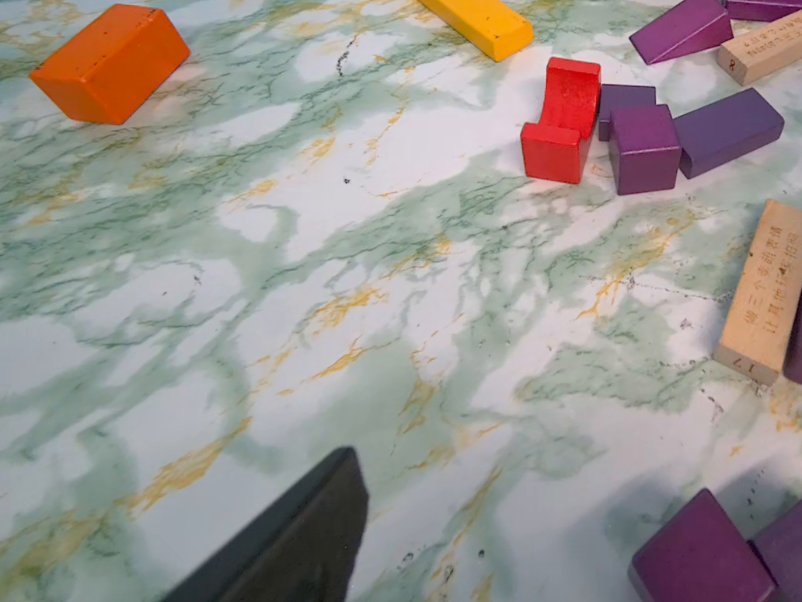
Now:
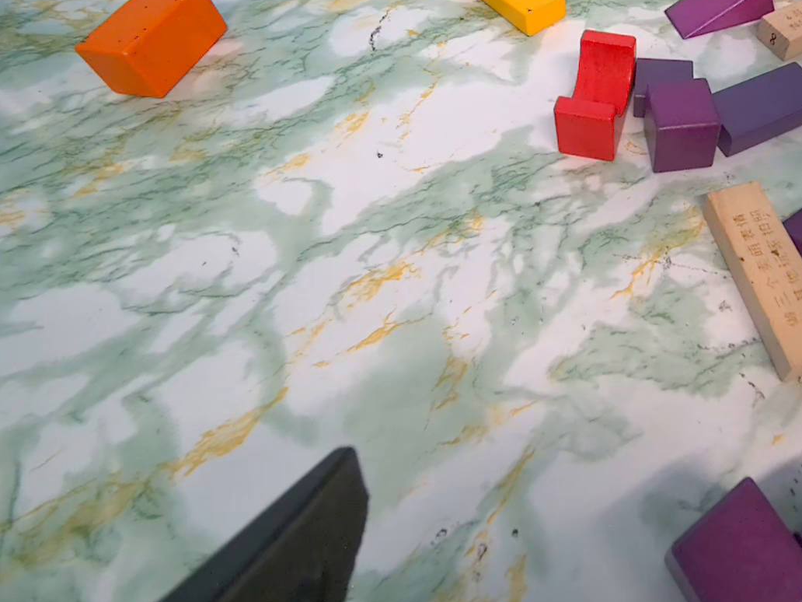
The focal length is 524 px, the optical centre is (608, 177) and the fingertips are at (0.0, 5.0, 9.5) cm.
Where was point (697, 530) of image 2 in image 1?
[657, 541]
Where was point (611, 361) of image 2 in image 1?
[576, 380]
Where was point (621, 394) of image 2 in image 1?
[586, 413]
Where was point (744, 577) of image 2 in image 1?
[701, 585]
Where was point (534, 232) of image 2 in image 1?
[501, 255]
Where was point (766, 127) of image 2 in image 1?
[725, 150]
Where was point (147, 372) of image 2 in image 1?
[103, 406]
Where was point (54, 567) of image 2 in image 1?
out of view
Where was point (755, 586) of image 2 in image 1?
[712, 592]
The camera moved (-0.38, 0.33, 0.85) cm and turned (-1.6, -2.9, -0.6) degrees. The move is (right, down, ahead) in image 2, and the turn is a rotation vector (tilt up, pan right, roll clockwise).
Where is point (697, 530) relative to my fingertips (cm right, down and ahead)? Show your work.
Match in image 1: (657, 541)
Lens distortion: small
Corrected for the turn = (657, 541) rotated by (1.6, 2.9, 0.6) degrees = (679, 522)
Parallax in x = 679 − 697 = -18 px
Pixels from centre = 679 − 608 = 71 px
Depth = (focal length × move right − pixels from centre × move ahead) ÷ parallax = (524 × (-0.38) − 71 × 0.85) ÷ (-18) = (-199.12 − 60.35) ÷ (-18) = -259.47 ÷ (-18) = 14.4 cm
Right of the camera ≈ 2.5 cm
Down from the camera ≈ 9.1 cm
From the fingertips = (right, down, depth) − fingertips = (2.5, 9.1, 14.4) − (0.0, 5.0, 9.5) = (2.5, 4.1, 4.9) cm
Between the fingers? no
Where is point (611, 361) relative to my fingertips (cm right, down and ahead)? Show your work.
Match in image 1: (576, 380)
Lens distortion: small
Corrected for the turn = (576, 380) rotated by (1.6, 2.9, 0.6) degrees = (601, 363)
Parallax in x = 601 − 611 = -10 px
Pixels from centre = 601 − 608 = -7 px
Depth = (focal length × move right − pixels from centre × move ahead) ÷ parallax = (524 × (-0.38) − (-7) × 0.85) ÷ (-10) = (-199.12 − (-5.95)) ÷ (-10) = -193.17 ÷ (-10) = 19.3 cm
Right of the camera ≈ 0.1 cm
Down from the camera ≈ 6.3 cm
From the fingertips = (right, down, depth) − fingertips = (0.1, 6.3, 19.3) − (0.0, 5.0, 9.5) = (0.1, 1.3, 9.8) cm
Between the fingers? no
